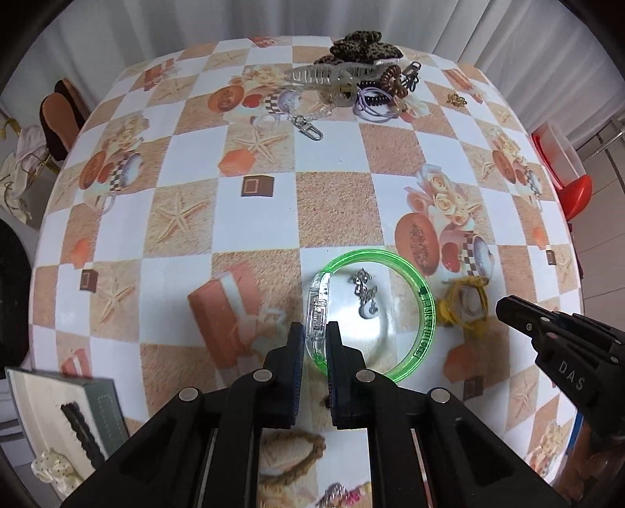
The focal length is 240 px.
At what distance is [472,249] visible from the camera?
0.185m

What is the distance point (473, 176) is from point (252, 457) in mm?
288

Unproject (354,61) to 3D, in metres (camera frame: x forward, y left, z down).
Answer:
(0.206, -0.046, -0.244)

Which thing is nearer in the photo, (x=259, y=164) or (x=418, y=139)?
(x=259, y=164)

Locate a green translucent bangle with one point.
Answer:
(424, 308)

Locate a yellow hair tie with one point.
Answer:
[465,306]

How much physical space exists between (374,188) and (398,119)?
0.109 m

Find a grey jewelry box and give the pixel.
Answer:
(58, 414)

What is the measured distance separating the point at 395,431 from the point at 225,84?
33.4cm

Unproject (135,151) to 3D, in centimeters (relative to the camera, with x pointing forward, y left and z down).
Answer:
(17.9, 18.9, -12.1)

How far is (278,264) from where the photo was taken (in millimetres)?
166

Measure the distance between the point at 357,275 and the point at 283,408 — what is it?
0.119 meters

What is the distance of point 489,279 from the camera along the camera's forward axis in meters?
0.180

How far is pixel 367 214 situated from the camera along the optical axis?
7.18 inches

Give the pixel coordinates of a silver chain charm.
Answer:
(365, 295)

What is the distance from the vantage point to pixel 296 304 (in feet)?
0.528

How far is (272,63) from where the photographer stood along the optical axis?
0.231m

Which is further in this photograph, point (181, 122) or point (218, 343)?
point (181, 122)

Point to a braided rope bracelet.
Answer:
(297, 457)

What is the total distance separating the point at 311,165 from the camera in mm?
189

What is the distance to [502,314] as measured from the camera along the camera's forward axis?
0.141 m
